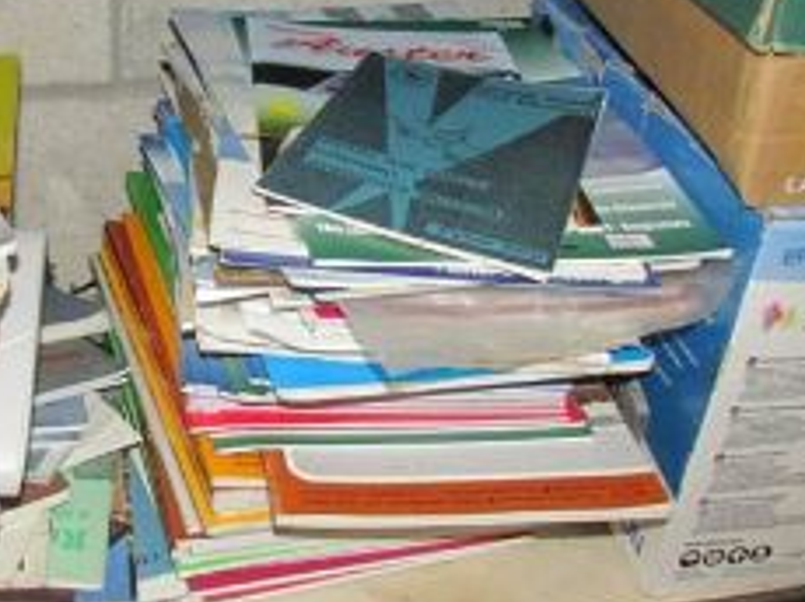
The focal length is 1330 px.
I want to know how far the plastic bag at [526, 320] is from the camera. Use cm. 69.0 centimetres.
how far away is point [463, 127] from the camera in this shot
Use cm. 73.2 centimetres.
Where along the depth axis is the pile of booklets at [386, 295], counting from the camera? Use cm. 68.3 centimetres.
What distance separates point [330, 201] from the camera? Use cm. 66.7 centimetres.
The pile of booklets at [386, 295] to the plastic bag at [526, 320], how far? Use cm. 7.5 centimetres.
Is point [677, 575] less than 40 centimetres away from where the picture was taken? Reply YES or NO. NO.
From the camera, how far is point [593, 484]? Use cm. 73.9 centimetres.
I'd like to know the distance between point [330, 201] and point [593, 484]. Use cm. 22.7 centimetres.
